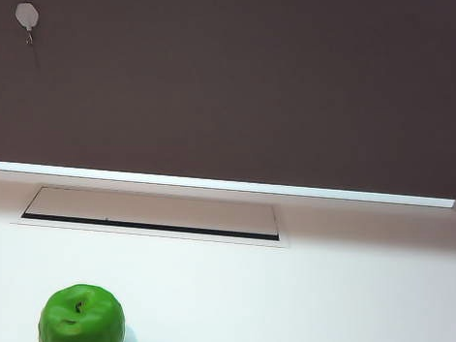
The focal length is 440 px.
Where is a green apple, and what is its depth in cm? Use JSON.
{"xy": [82, 329], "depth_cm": 38.0}
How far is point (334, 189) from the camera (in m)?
0.724
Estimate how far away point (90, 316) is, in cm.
38.9
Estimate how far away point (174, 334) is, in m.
0.467
